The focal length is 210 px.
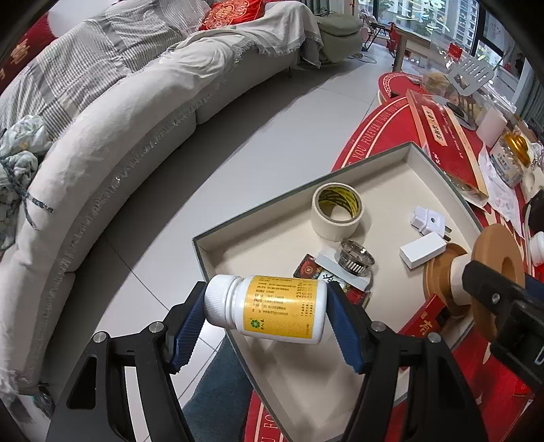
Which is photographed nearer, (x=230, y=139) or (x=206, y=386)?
(x=206, y=386)

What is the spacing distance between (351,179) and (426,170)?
0.116 metres

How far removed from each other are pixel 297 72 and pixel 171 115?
1162mm

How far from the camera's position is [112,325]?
1.909 ft

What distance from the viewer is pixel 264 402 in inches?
4.42

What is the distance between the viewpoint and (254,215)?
0.187m

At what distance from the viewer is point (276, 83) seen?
1130 millimetres

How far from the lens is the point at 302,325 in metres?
0.087

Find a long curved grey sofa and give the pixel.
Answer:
[102, 143]

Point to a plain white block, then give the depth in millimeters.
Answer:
[423,250], 156 millimeters

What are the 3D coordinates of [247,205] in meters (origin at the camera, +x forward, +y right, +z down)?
(0.744, -0.070, -0.098)

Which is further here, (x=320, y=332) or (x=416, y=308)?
(x=416, y=308)

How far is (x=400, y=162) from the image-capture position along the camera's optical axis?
22.7 cm

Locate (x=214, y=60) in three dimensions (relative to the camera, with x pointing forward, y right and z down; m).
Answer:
(0.569, -0.197, -0.649)

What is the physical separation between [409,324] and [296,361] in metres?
0.103

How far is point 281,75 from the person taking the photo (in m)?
1.187

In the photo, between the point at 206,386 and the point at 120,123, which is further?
the point at 120,123

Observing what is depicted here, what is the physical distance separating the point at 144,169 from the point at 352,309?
0.763 m

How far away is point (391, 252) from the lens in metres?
0.181
